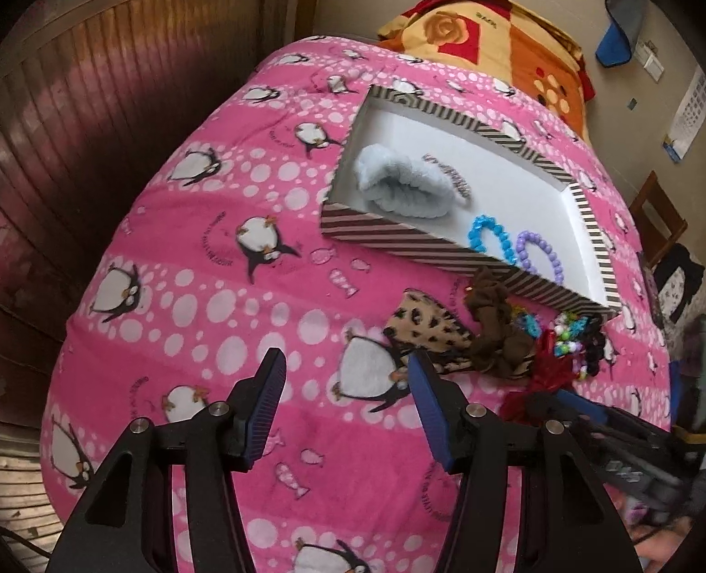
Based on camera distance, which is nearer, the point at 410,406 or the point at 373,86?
the point at 410,406

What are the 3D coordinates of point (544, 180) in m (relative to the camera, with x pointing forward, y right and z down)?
(0.327, 0.287, -0.159)

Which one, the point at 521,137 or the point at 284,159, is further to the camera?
the point at 521,137

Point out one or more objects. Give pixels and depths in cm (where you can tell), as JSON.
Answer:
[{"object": "wooden chair", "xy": [655, 215]}, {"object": "pink penguin blanket", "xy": [213, 288], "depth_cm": 17.1}, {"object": "leopard bow", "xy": [422, 324], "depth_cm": 16.3}]

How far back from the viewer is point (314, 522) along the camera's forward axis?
0.393 feet

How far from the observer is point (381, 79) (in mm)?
351

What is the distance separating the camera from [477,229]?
0.231 metres

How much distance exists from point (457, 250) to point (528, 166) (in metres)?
0.267

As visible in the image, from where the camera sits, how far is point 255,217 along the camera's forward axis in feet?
0.665

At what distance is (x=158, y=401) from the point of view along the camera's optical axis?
131mm

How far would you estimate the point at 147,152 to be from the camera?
11.73 inches

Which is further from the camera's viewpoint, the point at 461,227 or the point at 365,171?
the point at 461,227

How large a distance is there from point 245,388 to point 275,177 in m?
0.190

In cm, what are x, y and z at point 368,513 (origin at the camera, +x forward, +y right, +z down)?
(12.8, 1.0, 13.5)

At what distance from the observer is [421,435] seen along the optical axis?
157mm

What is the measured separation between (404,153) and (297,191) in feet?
0.420

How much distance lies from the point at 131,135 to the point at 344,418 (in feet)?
1.370

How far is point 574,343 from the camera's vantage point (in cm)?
19.0
